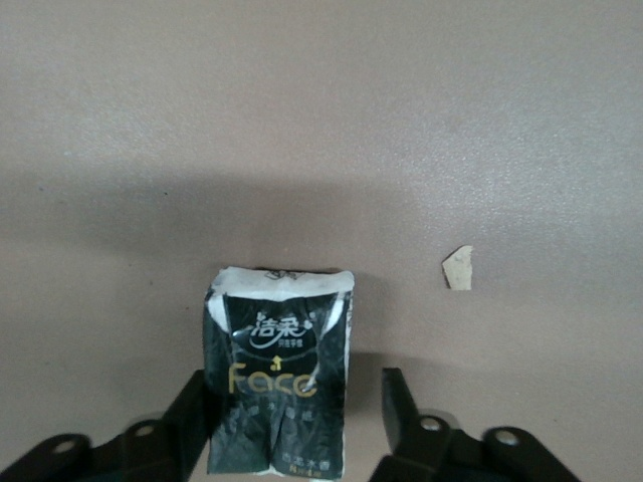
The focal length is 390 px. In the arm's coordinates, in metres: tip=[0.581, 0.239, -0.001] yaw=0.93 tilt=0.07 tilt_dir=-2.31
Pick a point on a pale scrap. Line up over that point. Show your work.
Pale scrap: at (457, 267)
Spot straight below the gripper: (298, 384)
Error right in the picture ≈ 0.065 m
Error up in the picture ≈ 0.050 m
Picture right, in the arm's axes = (cos(yaw), sin(yaw)) = (cos(0.93), sin(0.93)) = (0.598, 0.802)
Picture up, in the arm's axes = (-sin(yaw), cos(yaw)) = (-0.802, 0.598)
Move = error right × picture right + error up × picture up = 0.065 × (0.598, 0.802) + 0.050 × (-0.802, 0.598) = (-0.001, 0.082) m
Target = tip + move = (0.581, 0.239) + (-0.001, 0.082) = (0.580, 0.321) m
Distance to move = √((-0.001)² + 0.082²) = 0.082 m
Lined up before the move (within 0.02 m)? 0.082 ≥ 0.02, so no
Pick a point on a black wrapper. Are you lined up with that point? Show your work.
Black wrapper: at (278, 372)
Spot straight below the gripper: (298, 384)
Error right in the picture ≈ -0.002 m
Error up in the picture ≈ 0.021 m
Picture right, in the arm's axes = (cos(yaw), sin(yaw)) = (cos(0.93), sin(0.93)) = (0.598, 0.802)
Picture up, in the arm's axes = (-sin(yaw), cos(yaw)) = (-0.802, 0.598)
Move = error right × picture right + error up × picture up = -0.002 × (0.598, 0.802) + 0.021 × (-0.802, 0.598) = (-0.018, 0.011) m
Target = tip + move = (0.581, 0.239) + (-0.018, 0.011) = (0.563, 0.250) m
Distance to move = √((-0.018)² + 0.011²) = 0.021 m
Lined up (within 0.02 m)? 0.021 ≥ 0.02, so no
